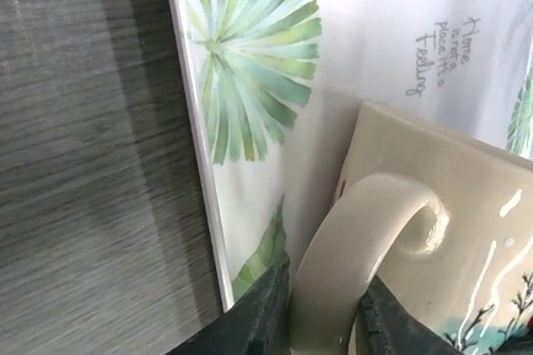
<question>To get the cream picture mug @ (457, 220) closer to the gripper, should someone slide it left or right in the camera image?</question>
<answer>left</answer>
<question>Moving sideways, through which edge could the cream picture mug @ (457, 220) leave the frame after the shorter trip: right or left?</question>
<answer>right</answer>
